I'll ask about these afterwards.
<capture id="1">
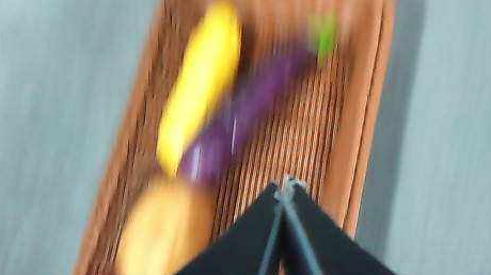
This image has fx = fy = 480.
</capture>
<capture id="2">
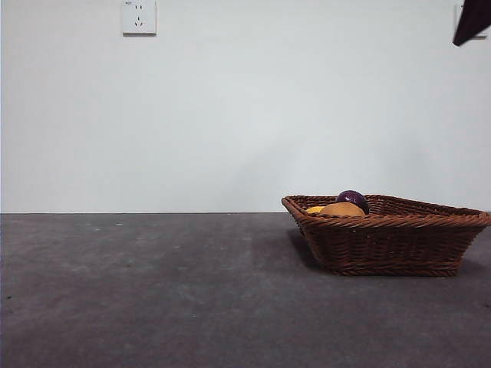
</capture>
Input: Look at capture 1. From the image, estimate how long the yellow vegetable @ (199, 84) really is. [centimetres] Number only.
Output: 15.0
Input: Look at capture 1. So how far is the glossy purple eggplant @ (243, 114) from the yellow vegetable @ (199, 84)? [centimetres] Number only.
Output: 5.2
